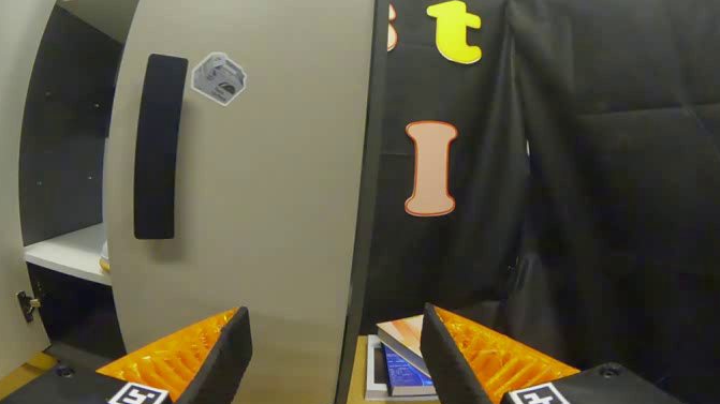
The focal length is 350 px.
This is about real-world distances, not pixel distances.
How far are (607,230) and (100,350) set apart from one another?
1088 millimetres

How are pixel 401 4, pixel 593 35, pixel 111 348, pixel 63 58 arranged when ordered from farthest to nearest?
pixel 401 4
pixel 593 35
pixel 111 348
pixel 63 58

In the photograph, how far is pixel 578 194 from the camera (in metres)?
0.80

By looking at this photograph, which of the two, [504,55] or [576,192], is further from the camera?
[504,55]

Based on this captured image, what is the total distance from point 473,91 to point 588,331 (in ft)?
2.96

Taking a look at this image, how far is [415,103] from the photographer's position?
39.91 inches

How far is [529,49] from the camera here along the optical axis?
938 mm

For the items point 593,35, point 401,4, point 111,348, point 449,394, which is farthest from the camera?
point 401,4

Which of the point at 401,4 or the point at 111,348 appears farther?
the point at 401,4

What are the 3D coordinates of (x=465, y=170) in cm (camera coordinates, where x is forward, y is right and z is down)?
(105.6, 33.6, -10.7)

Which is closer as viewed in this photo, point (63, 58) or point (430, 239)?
point (63, 58)

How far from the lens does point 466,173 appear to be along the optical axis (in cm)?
105.7

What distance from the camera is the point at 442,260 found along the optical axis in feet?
3.54

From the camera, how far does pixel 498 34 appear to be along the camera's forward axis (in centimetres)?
102.0

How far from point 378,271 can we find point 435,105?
2.022 ft

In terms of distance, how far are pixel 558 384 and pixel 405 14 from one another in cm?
118.5

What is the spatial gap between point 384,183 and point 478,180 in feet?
1.01

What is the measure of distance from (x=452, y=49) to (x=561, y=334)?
42.02 inches

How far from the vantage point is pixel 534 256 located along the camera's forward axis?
3.271 ft

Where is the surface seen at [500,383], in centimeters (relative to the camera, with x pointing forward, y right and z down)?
(8.8, 4.5, 6.6)

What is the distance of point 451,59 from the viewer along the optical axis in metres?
1.01

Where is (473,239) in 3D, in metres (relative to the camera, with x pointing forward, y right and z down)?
(1.079, 0.372, 0.144)

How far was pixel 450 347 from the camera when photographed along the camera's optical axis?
0.11 metres
